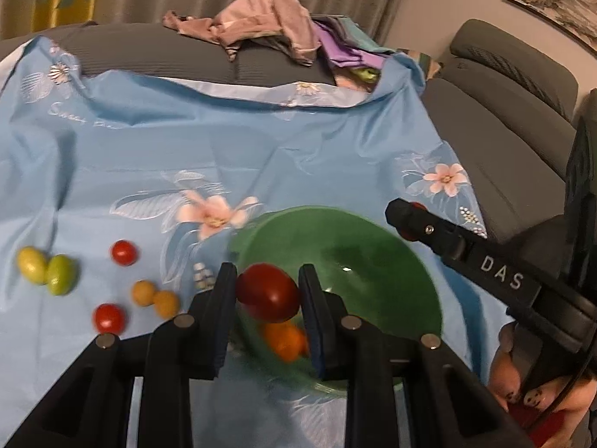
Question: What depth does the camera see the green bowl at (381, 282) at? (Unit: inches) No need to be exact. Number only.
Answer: 11

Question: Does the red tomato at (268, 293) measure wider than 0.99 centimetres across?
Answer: yep

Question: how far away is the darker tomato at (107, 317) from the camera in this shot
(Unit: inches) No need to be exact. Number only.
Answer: 7

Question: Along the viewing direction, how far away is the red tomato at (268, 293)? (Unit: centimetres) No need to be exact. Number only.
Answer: 11

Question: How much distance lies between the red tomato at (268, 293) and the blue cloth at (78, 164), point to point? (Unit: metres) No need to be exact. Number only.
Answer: 0.39

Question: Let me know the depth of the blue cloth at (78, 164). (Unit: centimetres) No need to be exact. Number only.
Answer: 34

